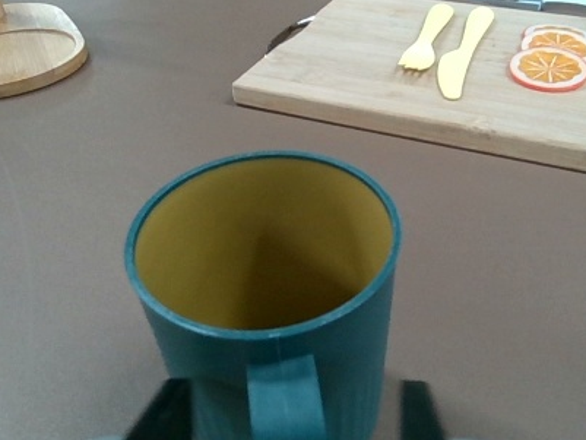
Quick check: how far is the cup at [260, 281] from pixel [143, 437]? Answer in a sentence. That's roughly 11.3cm.
Looking at this photo, what's the depth of pixel [143, 437]? Answer in a sentence. That's 12.8cm.
How far into the scene is pixel [91, 293], counting from the camera? Tell me briefly. 29.0cm, roughly.
I'm trying to tell which is farther from the camera, pixel [490, 429] or pixel [377, 284]. Tell me briefly. Pixel [490, 429].
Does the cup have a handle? Yes, the cup has a handle.
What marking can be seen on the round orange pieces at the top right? They are marked with segments like a sliced citrus fruit.
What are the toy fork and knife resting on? They are resting on a wooden cutting board.
